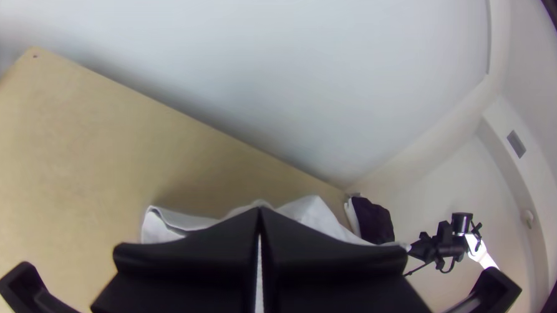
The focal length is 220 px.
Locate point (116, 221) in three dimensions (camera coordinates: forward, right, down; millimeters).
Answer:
(159, -156, 64)

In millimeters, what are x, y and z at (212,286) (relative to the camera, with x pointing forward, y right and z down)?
(38, -13, 27)

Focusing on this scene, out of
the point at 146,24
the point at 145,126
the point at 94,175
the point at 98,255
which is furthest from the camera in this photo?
the point at 146,24

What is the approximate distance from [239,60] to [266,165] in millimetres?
269

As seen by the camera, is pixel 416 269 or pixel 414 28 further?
pixel 416 269

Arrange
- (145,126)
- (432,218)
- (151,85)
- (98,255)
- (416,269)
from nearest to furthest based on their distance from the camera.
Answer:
(98,255) → (145,126) → (151,85) → (416,269) → (432,218)

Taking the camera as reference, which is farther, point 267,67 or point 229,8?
point 267,67

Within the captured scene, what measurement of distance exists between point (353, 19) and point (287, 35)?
19.4 centimetres

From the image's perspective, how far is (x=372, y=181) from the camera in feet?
4.311

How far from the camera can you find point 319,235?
6.4 centimetres

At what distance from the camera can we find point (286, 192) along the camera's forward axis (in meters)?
0.459

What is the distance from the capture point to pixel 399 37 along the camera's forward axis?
1.765 ft

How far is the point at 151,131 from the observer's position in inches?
10.31

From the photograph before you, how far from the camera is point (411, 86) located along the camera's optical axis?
734 mm

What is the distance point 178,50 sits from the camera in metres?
0.421

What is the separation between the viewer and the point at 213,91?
54.1cm

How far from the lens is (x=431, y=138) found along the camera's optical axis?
1.161m

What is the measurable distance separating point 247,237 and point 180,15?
48.5 centimetres

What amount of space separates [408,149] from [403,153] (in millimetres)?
36

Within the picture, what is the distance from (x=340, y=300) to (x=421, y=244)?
0.589m

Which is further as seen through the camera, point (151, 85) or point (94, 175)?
point (151, 85)

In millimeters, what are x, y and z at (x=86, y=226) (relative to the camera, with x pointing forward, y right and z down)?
(128, -172, 65)

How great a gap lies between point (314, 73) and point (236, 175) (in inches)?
15.41
